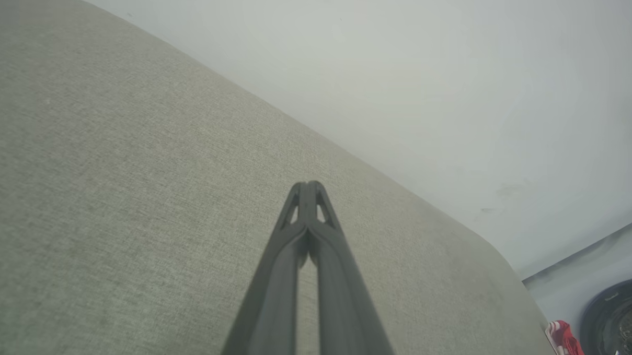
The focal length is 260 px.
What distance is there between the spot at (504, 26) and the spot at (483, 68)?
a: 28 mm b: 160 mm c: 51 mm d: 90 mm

d: 90 mm

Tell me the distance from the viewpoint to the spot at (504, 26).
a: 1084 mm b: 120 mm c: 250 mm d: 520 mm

d: 520 mm

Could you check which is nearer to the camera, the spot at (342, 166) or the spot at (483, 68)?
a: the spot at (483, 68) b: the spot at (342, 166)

b: the spot at (342, 166)

